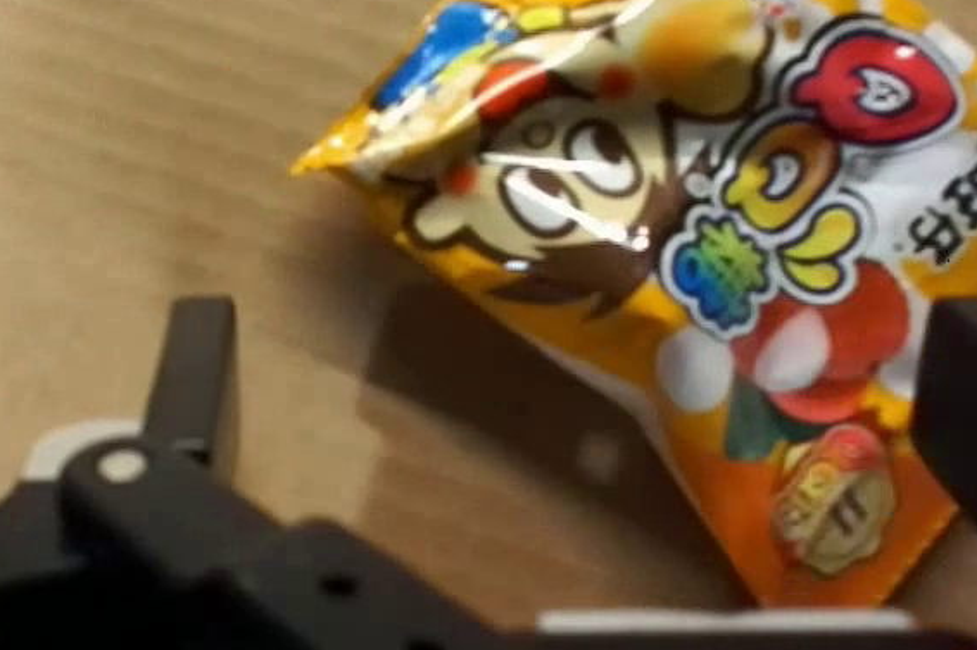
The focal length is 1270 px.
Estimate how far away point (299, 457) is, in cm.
19.8
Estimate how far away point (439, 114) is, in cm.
18.0
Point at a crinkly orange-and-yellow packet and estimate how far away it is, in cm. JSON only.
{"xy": [737, 169], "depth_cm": 18.1}
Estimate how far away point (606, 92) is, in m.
0.180
